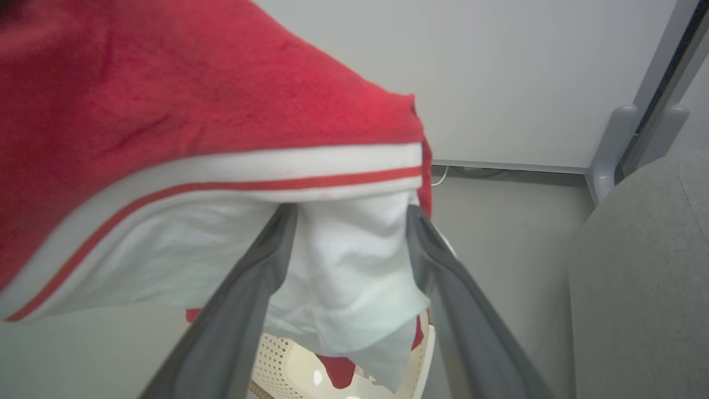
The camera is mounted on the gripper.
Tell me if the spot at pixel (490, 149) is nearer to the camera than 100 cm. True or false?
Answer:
True
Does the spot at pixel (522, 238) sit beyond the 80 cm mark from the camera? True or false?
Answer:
False
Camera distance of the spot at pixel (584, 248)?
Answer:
Approx. 38 cm
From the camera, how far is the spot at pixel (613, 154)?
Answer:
Approx. 56 cm
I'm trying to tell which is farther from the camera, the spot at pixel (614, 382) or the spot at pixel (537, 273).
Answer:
The spot at pixel (537, 273)
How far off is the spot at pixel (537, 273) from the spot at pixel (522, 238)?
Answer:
Approx. 9 cm
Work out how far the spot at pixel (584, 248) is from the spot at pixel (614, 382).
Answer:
Approx. 19 cm
